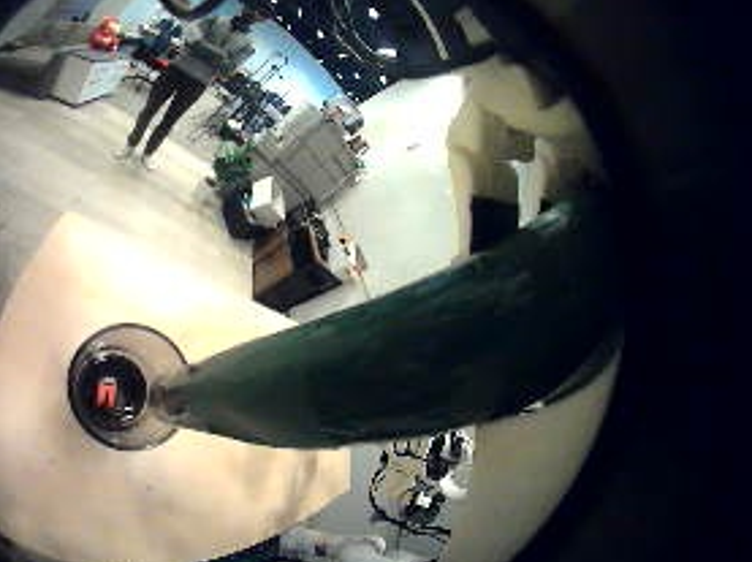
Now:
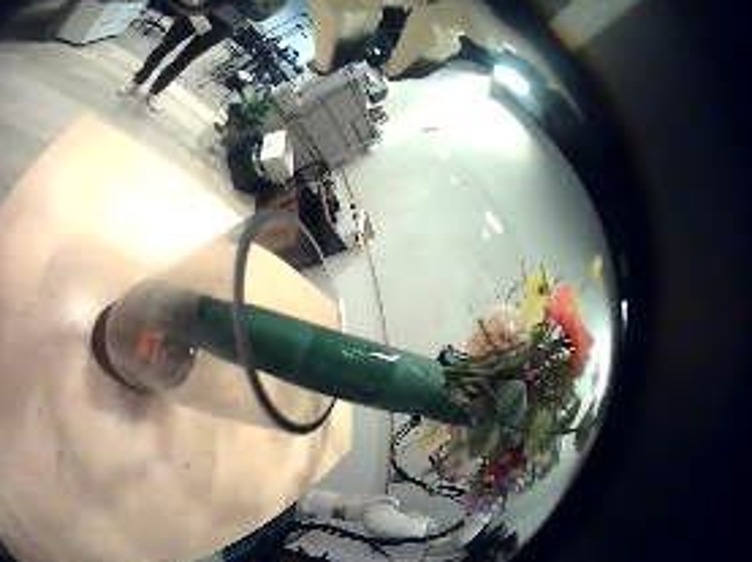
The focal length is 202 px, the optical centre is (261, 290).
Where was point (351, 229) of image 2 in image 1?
[343, 263]
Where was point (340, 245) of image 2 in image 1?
[334, 281]
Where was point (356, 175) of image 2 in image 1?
[346, 207]
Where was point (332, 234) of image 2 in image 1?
[324, 271]
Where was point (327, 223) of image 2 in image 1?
[318, 261]
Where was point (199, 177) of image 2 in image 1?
[195, 231]
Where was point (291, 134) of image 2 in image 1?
[279, 178]
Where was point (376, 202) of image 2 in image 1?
[367, 232]
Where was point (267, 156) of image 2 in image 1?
[256, 203]
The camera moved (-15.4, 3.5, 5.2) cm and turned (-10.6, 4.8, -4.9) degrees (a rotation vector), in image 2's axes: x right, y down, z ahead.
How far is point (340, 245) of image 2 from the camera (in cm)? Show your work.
Match in image 1: (334, 281)
Lens distortion: small
Without the rotation = (334, 281) rotated by (10.6, -4.8, 4.9) degrees = (319, 249)
Disparity in x = 319 − 340 = -21 px
Pixels from centre = 319 − 261 = 58 px
Depth = (focal length × move right − pixels from centre × move ahead) / disparity = (202 × (-15.4) − 58 × 5.2) / (-21) = (-3110.8 − 301.6) / (-21) = -3412.4 / (-21) = 162.5 cm
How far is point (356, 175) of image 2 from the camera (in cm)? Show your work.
Match in image 1: (346, 207)
Lens distortion: too large to triangulate
Depth ≈ 181.6 cm
